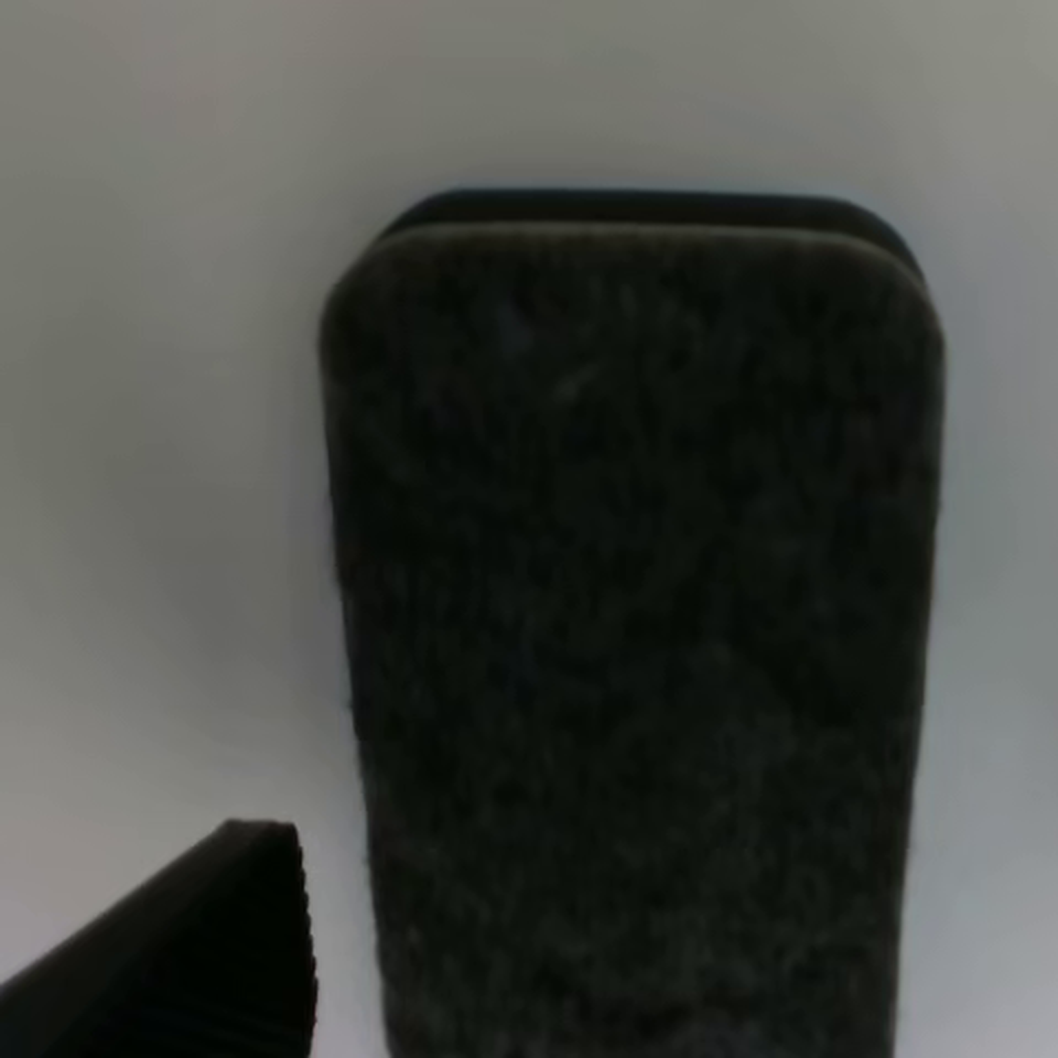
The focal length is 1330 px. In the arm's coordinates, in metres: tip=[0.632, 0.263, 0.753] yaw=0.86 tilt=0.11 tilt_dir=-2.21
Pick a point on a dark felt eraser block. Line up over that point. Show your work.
Dark felt eraser block: pixel (627, 638)
Where the gripper would land: (753, 861)
Gap right in the image ≈ -0.010 m
Gap up in the image ≈ 0.027 m
Image right, in the arm's axes = (cos(yaw), sin(yaw)) = (cos(0.86), sin(0.86)) = (0.652, 0.758)
Image up, in the arm's axes = (-sin(yaw), cos(yaw)) = (-0.758, 0.652)
Move = gap right × image right + gap up × image up = -0.010 × (0.652, 0.758) + 0.027 × (-0.758, 0.652) = (-0.027, 0.010) m
New position = tip + move = (0.632, 0.263) + (-0.027, 0.010) = (0.605, 0.273) m
Length of the move = √((-0.027)² + 0.010²) = 0.029 m
Already lined up (within 0.02 m)? 0.029 ≥ 0.02, so no
